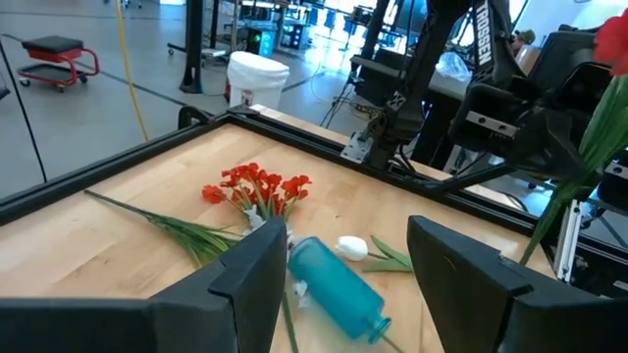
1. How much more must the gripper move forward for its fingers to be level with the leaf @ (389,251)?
32.8 centimeters
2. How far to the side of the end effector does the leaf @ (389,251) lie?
10.1 centimeters right
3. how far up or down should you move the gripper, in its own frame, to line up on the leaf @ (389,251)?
21.7 centimeters down
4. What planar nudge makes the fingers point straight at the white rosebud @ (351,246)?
3.9 centimeters right / 18.8 centimeters down
